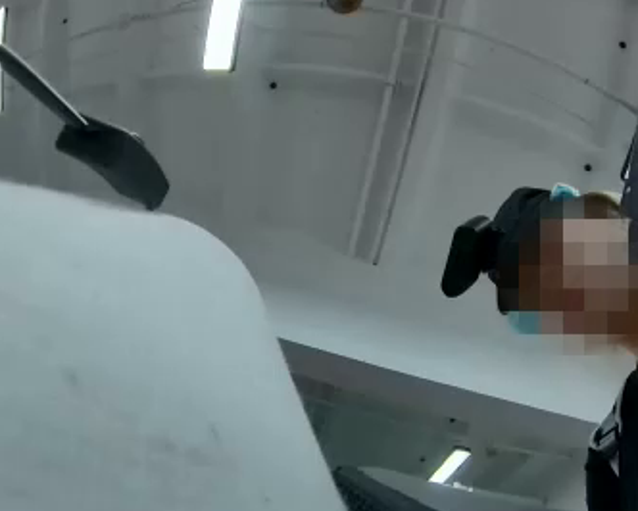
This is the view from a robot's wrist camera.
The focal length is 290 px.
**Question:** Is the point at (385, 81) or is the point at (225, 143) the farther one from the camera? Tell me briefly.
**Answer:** The point at (225, 143), by depth.

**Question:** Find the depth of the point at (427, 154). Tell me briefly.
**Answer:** About 2.00m from the camera.

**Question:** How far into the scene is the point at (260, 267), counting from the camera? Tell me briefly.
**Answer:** Close to 2.20m.

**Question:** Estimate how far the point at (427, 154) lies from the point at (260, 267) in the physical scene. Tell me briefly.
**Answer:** Around 1.47m.

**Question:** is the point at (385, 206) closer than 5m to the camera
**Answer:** yes

